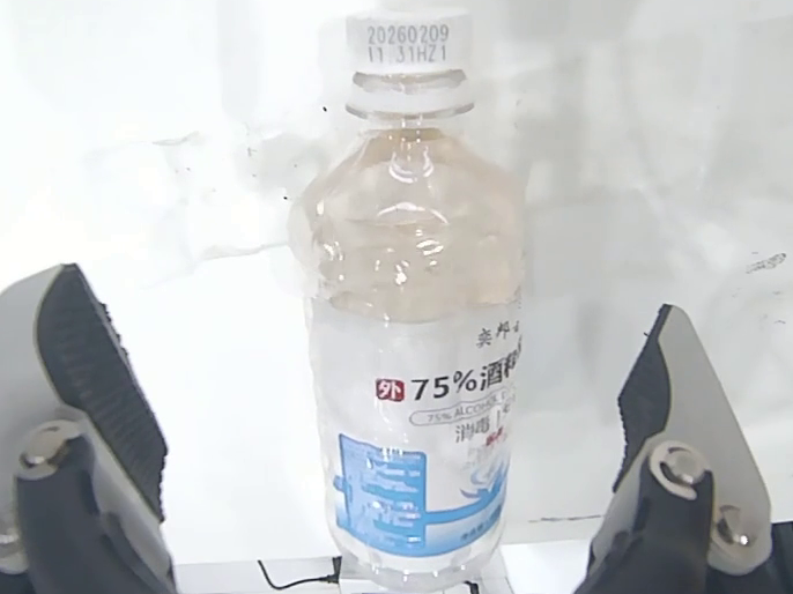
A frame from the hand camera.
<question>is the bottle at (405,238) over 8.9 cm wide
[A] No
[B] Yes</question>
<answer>[A] No</answer>
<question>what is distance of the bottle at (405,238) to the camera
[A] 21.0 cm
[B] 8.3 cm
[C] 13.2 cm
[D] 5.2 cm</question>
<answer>[C] 13.2 cm</answer>
